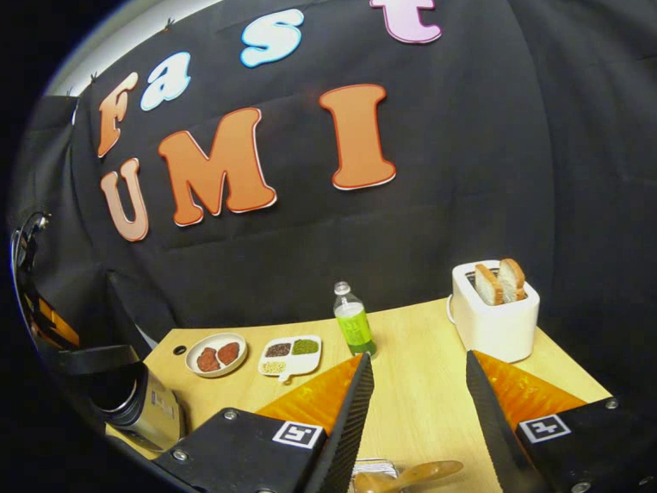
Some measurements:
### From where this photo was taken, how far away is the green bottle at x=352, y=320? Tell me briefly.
About 0.534m from the camera.

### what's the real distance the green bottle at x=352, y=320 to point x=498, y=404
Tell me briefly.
Looks like 0.469m.

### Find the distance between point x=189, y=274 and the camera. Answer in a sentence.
Point x=189, y=274 sits about 0.841m away.

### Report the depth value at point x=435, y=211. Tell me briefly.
Maybe 0.695m.

